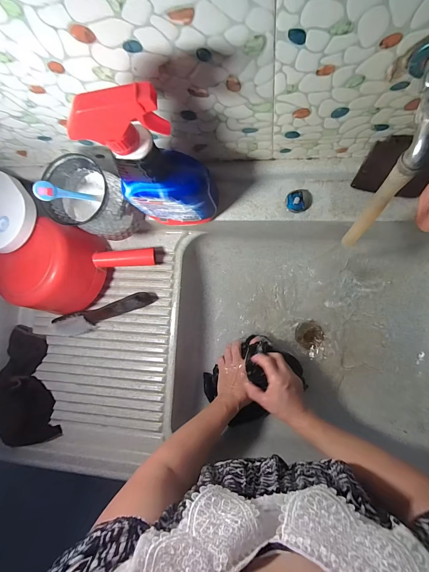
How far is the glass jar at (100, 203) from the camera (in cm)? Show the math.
Edges: (44, 170), (137, 231)
True span across the line of sight ≈ 17.9 cm
Span in pixels = √((137 − 44)² + (231 − 170)²) = 111 px
Focal length ≈ 280 px
Distance from the camera = focal length × true span / span in pixels = 280 × 17.9 / 111 = 45.2 cm
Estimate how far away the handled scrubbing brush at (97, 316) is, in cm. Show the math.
Edges: (53, 331), (158, 298)
True span across the line of sight ≈ 21.6 cm
Span in pixels = √((158 − 53)² + (331 − 298)²) = 110 px
Distance from the camera = focal length × true span / span in pixels = 280 × 21.6 / 110 = 55.0 cm
